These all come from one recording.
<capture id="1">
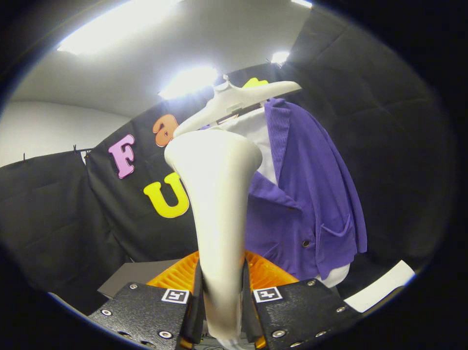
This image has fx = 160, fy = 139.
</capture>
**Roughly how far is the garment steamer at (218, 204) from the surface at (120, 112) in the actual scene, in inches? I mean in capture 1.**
128.4 inches.

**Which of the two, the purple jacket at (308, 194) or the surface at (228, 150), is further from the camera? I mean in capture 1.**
The purple jacket at (308, 194).

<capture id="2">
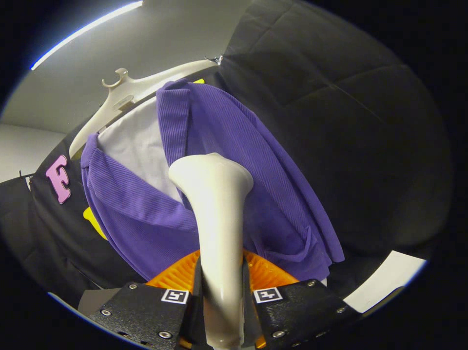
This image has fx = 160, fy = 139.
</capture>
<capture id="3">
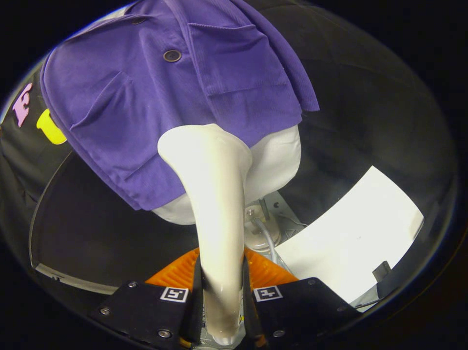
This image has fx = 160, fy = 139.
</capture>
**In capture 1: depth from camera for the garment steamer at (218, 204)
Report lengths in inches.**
4.2 inches.

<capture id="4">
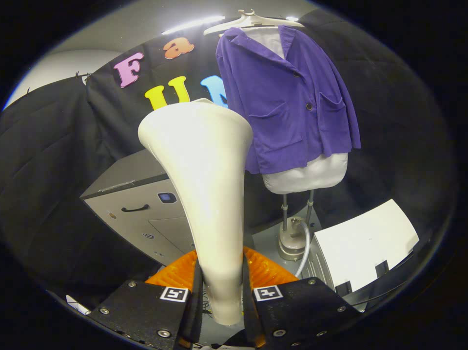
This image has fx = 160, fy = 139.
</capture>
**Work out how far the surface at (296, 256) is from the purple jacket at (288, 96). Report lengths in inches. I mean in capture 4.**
37.5 inches.

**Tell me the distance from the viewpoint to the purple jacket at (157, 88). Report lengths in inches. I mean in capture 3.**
5.5 inches.

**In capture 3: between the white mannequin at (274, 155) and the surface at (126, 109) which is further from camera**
The white mannequin at (274, 155).

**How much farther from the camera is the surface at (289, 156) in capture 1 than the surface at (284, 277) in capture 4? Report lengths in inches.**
9.0 inches.

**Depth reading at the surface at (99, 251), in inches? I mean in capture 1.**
26.7 inches.

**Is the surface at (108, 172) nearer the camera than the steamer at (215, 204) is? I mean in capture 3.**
No.

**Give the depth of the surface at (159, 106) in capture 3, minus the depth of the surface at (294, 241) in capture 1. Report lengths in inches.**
-6.1 inches.

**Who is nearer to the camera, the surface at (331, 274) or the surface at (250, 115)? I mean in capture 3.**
The surface at (250, 115).

